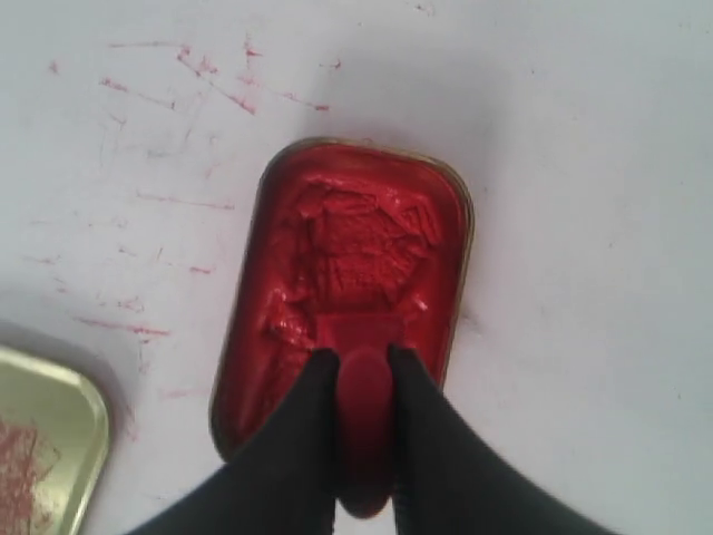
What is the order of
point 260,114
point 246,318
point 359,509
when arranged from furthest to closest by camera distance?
1. point 260,114
2. point 246,318
3. point 359,509

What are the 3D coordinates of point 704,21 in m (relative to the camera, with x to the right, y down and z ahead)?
(0.151, -0.095, 0.239)

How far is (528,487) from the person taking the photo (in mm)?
69

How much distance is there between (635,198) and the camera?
0.233 m

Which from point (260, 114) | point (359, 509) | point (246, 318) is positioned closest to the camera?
point (359, 509)

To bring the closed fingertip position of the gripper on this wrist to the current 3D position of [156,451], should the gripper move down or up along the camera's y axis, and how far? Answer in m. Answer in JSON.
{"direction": "down", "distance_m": 0.053}

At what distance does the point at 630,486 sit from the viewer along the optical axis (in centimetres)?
22.5

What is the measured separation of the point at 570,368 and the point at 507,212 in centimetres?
6.9

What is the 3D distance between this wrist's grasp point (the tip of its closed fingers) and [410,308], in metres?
0.099

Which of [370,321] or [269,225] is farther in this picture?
[269,225]

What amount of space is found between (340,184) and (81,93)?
11.6cm

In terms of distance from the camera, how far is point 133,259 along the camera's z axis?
0.228 m

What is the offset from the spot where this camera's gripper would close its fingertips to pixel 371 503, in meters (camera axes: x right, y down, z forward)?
(0.001, 0.014, -0.022)

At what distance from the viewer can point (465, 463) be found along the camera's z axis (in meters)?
0.074

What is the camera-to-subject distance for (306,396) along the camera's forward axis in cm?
9.3

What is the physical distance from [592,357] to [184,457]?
0.562ft

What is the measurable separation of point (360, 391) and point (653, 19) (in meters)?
0.228

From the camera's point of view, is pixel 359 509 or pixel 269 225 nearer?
pixel 359 509

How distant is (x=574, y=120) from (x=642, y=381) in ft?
0.367

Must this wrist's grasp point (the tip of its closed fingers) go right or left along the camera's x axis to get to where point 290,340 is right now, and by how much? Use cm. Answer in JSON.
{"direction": "left", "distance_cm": 2.7}

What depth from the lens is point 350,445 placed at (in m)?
0.095

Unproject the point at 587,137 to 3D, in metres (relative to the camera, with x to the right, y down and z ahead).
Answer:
(0.099, -0.044, 0.235)

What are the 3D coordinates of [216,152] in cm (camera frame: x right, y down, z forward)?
(-5.8, -3.8, 23.2)

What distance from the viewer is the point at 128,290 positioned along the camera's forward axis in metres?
0.227

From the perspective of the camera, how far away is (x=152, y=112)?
233 mm

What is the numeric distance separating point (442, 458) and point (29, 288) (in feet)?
0.687

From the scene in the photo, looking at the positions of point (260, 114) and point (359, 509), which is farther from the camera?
point (260, 114)
